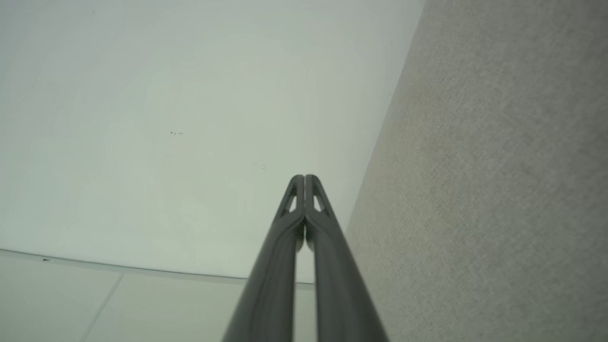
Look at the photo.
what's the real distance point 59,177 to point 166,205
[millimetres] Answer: about 328 mm
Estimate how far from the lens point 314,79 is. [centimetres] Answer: about 55.2 cm
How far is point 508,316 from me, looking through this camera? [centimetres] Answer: about 14.0 cm
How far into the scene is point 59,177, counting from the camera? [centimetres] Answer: about 68.5 cm
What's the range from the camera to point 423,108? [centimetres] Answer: about 26.0 cm
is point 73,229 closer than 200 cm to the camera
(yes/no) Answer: yes
